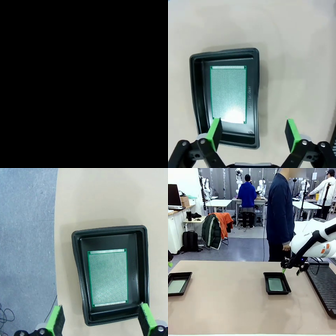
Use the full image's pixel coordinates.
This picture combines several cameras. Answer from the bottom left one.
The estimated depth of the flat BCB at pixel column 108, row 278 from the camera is 28.8 cm.
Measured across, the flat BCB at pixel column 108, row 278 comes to 7.8 cm.
